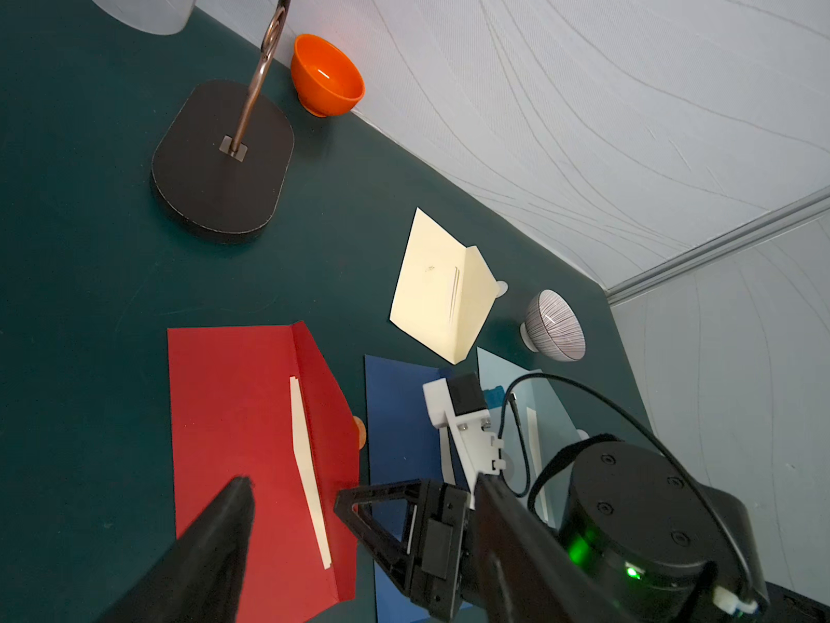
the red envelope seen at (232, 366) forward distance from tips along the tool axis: 18 cm
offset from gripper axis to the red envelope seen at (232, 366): 12 cm to the left / 10 cm down
